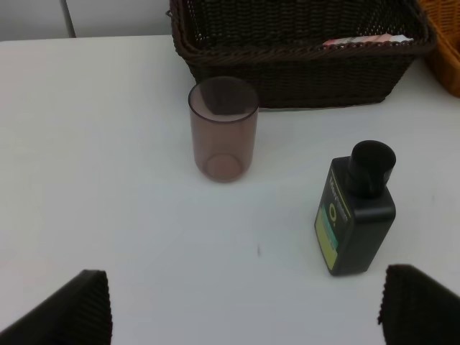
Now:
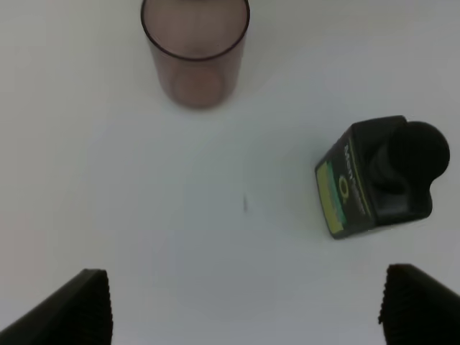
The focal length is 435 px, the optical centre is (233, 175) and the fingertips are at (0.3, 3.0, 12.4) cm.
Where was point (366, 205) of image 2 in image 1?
[347, 210]
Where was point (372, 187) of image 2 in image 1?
[349, 195]
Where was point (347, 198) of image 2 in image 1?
[335, 219]
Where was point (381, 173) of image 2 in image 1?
[352, 176]
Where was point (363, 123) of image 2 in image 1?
[339, 158]
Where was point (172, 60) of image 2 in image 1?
[207, 124]
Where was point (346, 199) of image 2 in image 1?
[335, 221]
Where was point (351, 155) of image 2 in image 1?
[334, 181]
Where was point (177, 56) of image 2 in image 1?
[210, 120]
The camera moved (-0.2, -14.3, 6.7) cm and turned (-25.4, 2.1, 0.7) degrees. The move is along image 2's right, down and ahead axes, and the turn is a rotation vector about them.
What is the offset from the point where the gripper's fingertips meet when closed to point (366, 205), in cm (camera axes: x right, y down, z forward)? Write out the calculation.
In image 1: (347, 210)
Lens distortion: small
Corrected for the turn = (347, 210) rotated by (25.4, -2.1, -0.7) degrees = (336, 9)
Shift in y = 9 - 205 = -196 px
Pixels from centre = 9 - 175 = -166 px
Depth = (focal length * move down - pixels from centre * move ahead) / shift = (435 * (-14.3) - (-166) * 6.7) / (-196) = (-6220.5 - (-1112.2)) / (-196) = -5108.3 / (-196) = 26.1 cm
Right of the camera = (x - centre x) * depth / focal length = (366 - 233) * 26.1 / 435 = 8.0 cm
Down from the camera = (y - centre y) * depth / focal length = (205 - 175) * 26.1 / 435 = 1.8 cm
From the fingertips = (right, down, depth) - fingertips = (8.0, 1.8, 26.1) - (0.3, 3.0, 12.4) = (7.7, -1.2, 13.7) cm
Between the fingers? no
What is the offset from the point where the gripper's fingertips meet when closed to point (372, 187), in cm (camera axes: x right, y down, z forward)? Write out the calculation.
In image 1: (349, 195)
Lens distortion: small
Corrected for the turn = (349, 195) rotated by (25.4, -2.1, -0.7) degrees = (340, -8)
Shift in y = -8 - 187 = -195 px
Pixels from centre = -8 - 175 = -183 px
Depth = (focal length * move down - pixels from centre * move ahead) / shift = (435 * (-14.3) - (-183) * 6.7) / (-195) = (-6220.5 - (-1226.1)) / (-195) = -4994.4 / (-195) = 25.6 cm
Right of the camera = (x - centre x) * depth / focal length = (372 - 233) * 25.6 / 435 = 8.2 cm
Down from the camera = (y - centre y) * depth / focal length = (187 - 175) * 25.6 / 435 = 0.7 cm
From the fingertips = (right, down, depth) - fingertips = (8.2, 0.7, 25.6) - (0.3, 3.0, 12.4) = (7.9, -2.3, 13.2) cm
Between the fingers? no
